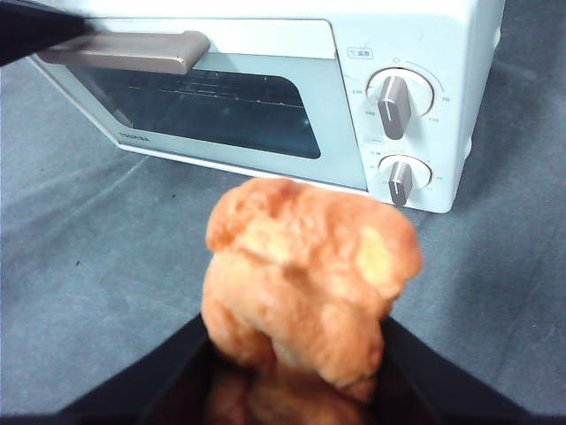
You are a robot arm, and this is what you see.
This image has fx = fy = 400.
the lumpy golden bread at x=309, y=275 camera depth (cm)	9.3
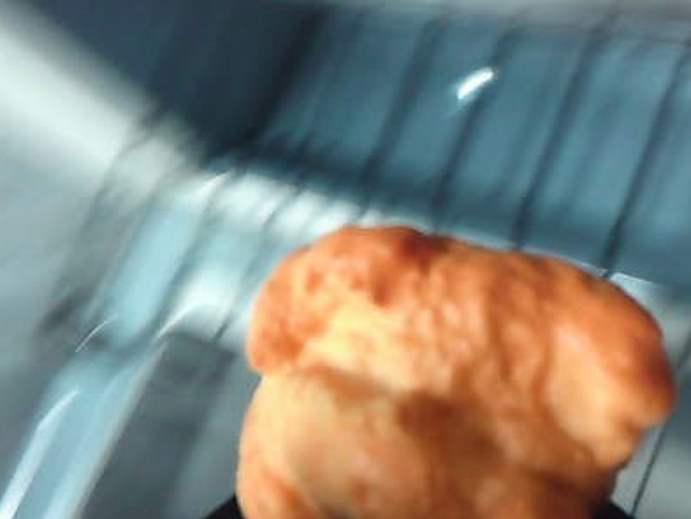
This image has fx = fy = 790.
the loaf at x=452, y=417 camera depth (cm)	9.0
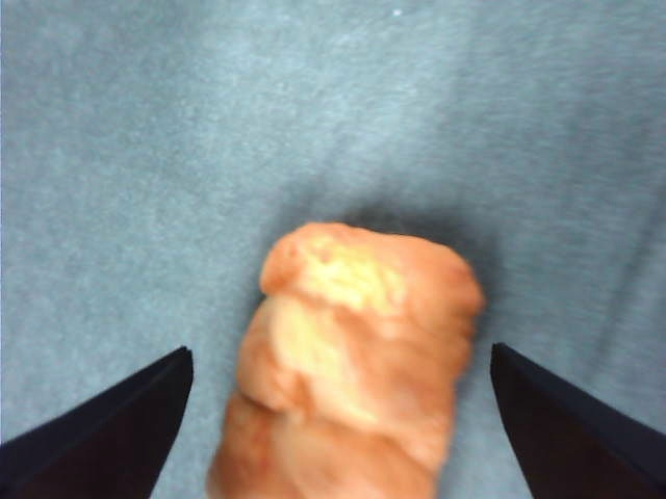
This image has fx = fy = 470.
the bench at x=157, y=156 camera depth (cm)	15.8
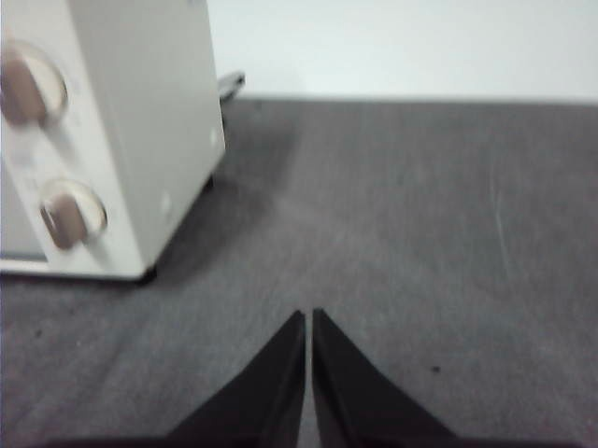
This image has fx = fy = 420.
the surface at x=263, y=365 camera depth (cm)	8.8
